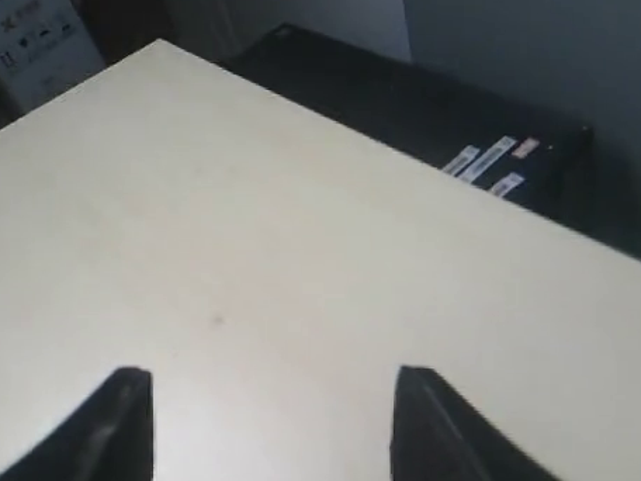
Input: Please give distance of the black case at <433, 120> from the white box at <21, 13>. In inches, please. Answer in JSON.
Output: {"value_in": 35.8}
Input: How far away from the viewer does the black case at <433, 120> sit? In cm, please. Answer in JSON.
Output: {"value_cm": 89.5}
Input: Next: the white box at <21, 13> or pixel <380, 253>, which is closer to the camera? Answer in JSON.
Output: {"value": "pixel <380, 253>"}
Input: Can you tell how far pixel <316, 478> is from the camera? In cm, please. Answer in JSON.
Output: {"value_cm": 36.2}
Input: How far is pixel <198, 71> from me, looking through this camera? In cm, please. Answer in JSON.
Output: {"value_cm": 70.5}
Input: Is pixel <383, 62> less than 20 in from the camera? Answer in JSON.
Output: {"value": false}
